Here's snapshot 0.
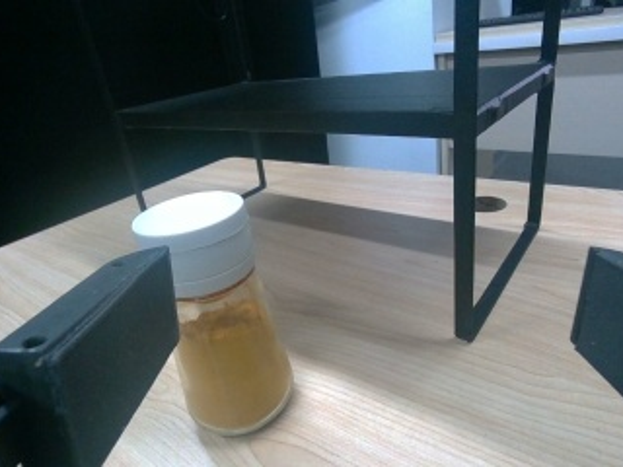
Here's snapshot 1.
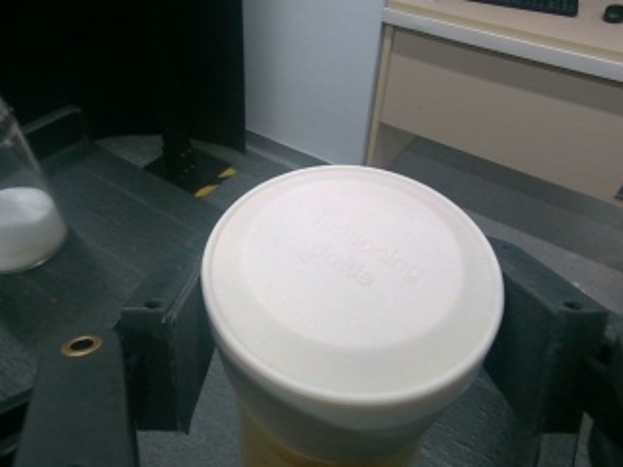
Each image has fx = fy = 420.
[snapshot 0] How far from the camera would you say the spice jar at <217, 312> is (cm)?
The camera is 25.4cm from the spice jar at <217, 312>.
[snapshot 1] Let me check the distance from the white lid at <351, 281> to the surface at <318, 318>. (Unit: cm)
1.1cm or so.
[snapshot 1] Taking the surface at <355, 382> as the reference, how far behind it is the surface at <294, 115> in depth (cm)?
Roughly 174.7cm farther from the camera.
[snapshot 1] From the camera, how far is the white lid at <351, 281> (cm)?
The depth is 8.4cm.
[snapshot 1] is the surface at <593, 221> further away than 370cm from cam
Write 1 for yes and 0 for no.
0
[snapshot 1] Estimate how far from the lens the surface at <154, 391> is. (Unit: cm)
The surface at <154, 391> sits about 7.7cm away.
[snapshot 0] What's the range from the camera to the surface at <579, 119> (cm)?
That's 139.1cm.
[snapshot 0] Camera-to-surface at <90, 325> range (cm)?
Roughly 6.6cm.
